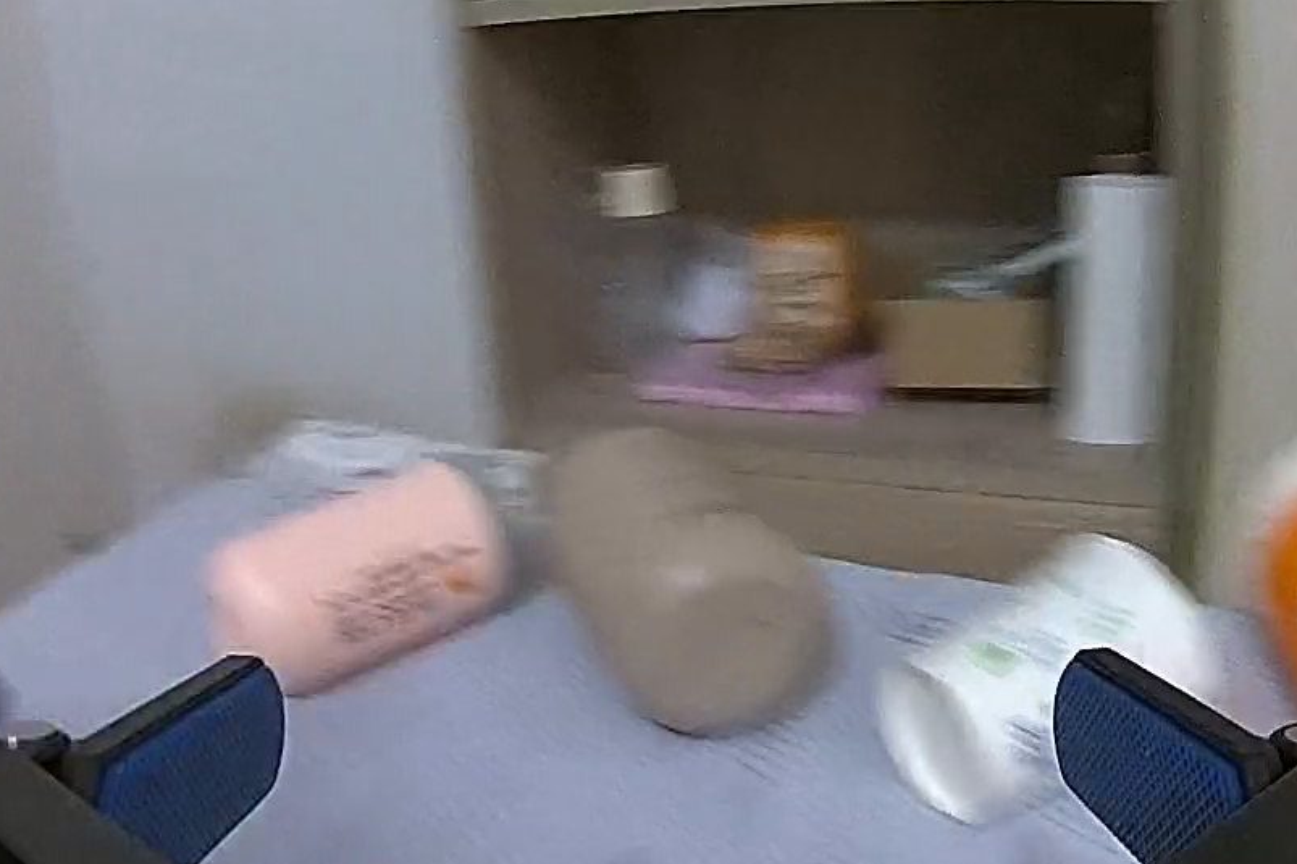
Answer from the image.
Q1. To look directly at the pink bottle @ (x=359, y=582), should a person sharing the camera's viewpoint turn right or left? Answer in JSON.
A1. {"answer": "left"}

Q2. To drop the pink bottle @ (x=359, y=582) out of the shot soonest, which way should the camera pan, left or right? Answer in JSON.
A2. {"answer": "right"}

